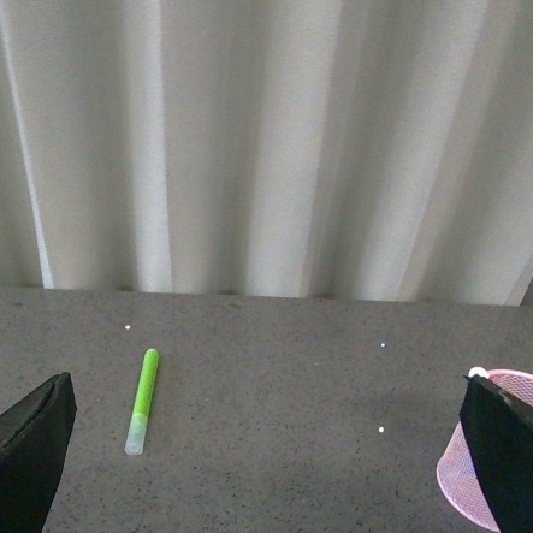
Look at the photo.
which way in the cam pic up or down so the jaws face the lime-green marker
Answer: Down.
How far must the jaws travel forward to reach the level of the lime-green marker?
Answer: About 0.275 m.
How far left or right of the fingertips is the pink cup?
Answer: Right by 0.043 m.
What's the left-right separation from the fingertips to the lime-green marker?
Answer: Left by 0.083 m.
